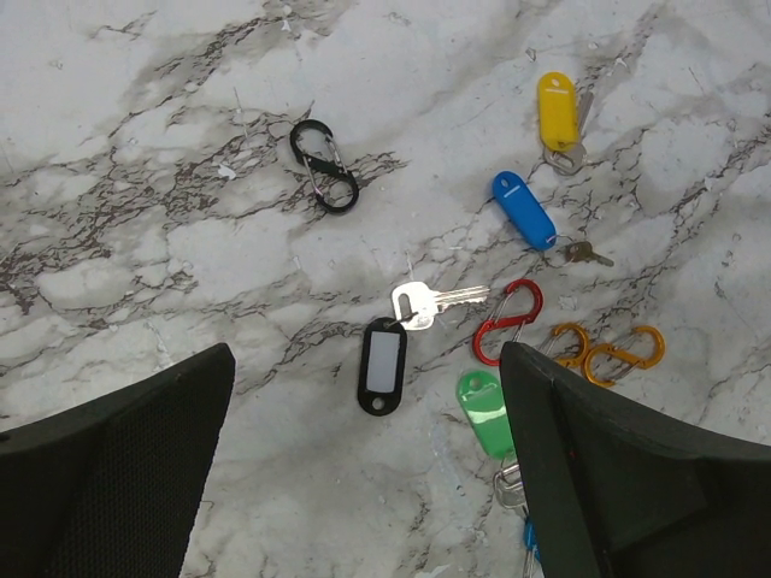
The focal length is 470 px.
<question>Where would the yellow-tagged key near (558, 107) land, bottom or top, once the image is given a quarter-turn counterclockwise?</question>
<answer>Top.</answer>
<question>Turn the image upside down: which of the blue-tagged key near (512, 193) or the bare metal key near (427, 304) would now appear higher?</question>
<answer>The bare metal key.</answer>
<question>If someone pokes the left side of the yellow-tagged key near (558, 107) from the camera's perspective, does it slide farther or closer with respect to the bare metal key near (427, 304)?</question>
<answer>Farther.</answer>
